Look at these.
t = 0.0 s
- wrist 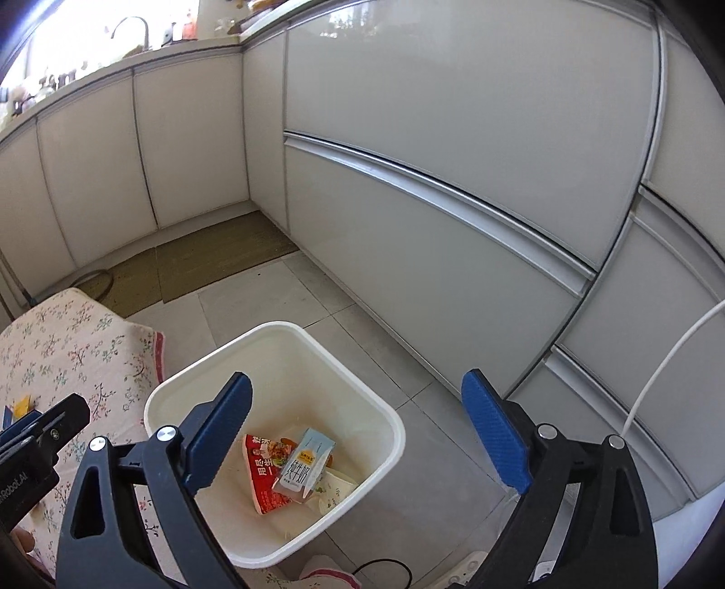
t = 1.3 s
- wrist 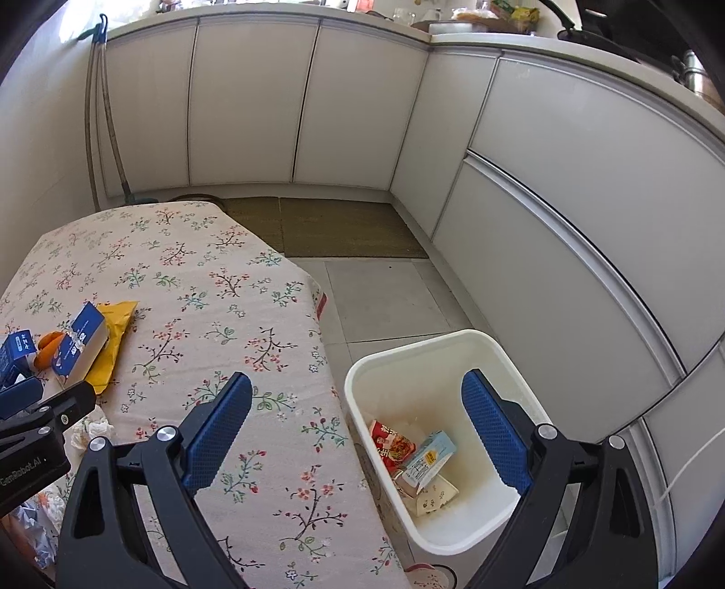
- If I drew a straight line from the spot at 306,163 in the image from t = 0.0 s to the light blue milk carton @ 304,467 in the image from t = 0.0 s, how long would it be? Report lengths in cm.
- 61.8 cm.
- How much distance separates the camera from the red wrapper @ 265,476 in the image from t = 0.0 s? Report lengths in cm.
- 37.6 cm.
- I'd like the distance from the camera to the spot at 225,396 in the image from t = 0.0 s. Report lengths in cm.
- 8.7 cm.
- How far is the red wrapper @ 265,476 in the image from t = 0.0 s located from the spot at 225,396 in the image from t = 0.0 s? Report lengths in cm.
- 40.1 cm.
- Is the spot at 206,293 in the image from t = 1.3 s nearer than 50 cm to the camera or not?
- Yes.
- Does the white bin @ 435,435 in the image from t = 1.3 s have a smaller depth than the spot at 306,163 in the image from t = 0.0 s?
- Yes.
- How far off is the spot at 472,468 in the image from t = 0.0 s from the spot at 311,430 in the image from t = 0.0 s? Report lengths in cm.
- 32.5 cm.
